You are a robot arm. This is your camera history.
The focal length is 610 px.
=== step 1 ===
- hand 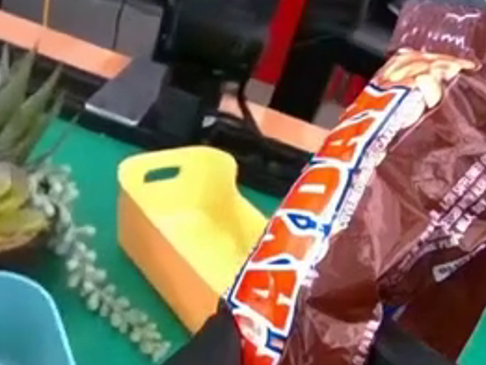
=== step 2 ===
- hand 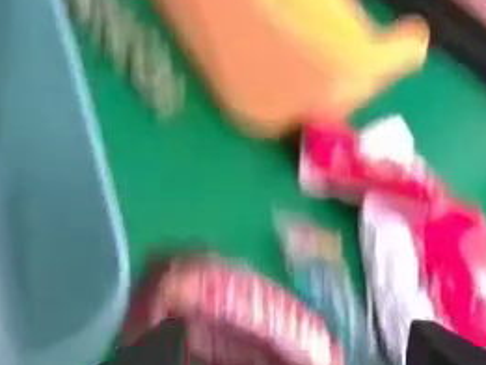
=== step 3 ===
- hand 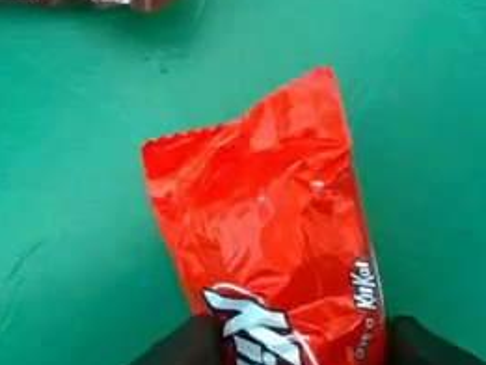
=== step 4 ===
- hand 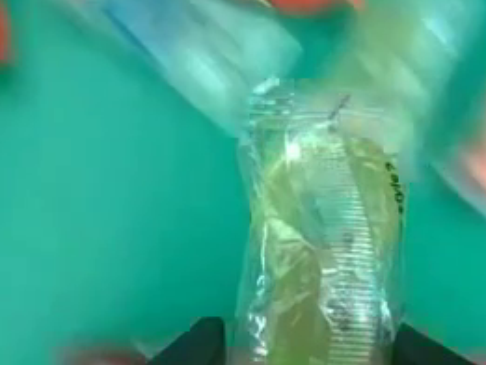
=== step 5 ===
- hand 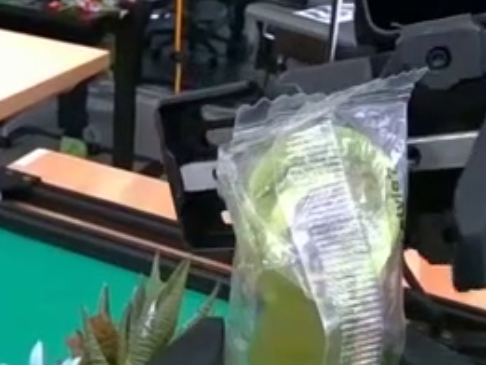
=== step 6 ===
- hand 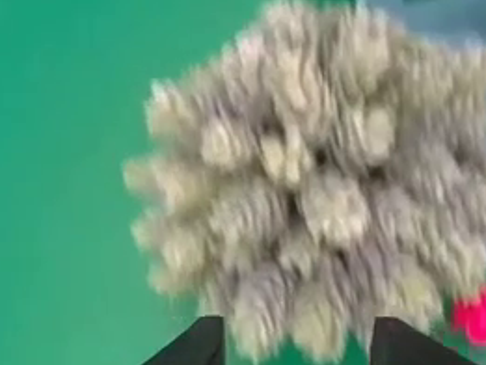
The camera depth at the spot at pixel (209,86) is 8.3 inches.
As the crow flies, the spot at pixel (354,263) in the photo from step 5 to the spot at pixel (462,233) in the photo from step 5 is 0.7 inches.
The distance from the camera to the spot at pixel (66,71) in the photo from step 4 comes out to 7.3 inches.
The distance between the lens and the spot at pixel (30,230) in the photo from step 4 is 6.8 inches.
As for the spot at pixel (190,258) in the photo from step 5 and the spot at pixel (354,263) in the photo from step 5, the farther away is the spot at pixel (190,258) in the photo from step 5.
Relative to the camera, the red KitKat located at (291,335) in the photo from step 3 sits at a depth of 3.6 inches.
